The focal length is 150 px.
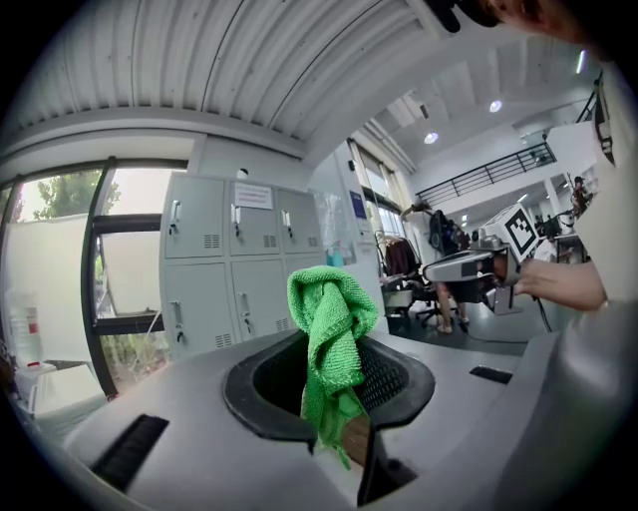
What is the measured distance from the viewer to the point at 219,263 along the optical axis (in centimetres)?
62.0

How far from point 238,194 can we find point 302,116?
1.368 m

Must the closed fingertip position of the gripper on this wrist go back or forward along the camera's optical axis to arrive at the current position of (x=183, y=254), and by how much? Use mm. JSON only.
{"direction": "forward", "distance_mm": 414}

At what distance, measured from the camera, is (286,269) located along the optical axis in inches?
32.93

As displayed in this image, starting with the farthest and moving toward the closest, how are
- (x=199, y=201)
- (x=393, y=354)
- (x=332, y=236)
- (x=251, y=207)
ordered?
(x=332, y=236) > (x=251, y=207) > (x=199, y=201) > (x=393, y=354)

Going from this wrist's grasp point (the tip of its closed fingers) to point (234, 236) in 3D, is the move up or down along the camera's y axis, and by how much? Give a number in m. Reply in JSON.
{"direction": "up", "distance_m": 0.150}

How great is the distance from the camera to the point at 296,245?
3.007 ft

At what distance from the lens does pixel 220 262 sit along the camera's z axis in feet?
2.047

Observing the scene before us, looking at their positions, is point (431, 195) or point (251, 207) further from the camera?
point (431, 195)

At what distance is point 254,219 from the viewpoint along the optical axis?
0.777 meters

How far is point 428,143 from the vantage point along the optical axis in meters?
4.253

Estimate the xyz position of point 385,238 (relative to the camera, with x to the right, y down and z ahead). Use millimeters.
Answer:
(1107, -302, 2515)

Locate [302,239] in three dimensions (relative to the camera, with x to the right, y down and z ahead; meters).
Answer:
(-0.125, -0.104, 0.957)

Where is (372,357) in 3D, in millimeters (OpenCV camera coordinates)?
(27, 55, 70)

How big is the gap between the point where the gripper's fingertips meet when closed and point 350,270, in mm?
999

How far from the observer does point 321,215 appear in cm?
121.5

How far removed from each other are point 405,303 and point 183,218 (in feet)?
7.104

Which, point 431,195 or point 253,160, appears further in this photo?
point 431,195

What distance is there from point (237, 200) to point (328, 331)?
875mm

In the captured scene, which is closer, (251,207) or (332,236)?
(251,207)

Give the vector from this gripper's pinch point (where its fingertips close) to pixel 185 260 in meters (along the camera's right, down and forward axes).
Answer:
(-0.599, -0.028, 0.414)

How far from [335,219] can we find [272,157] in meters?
1.047

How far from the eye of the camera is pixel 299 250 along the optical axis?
3.028 feet

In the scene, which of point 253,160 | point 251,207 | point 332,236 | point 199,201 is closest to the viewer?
point 199,201

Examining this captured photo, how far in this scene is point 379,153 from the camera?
438.9cm

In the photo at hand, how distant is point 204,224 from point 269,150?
1378 millimetres

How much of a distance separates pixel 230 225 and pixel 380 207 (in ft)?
12.216
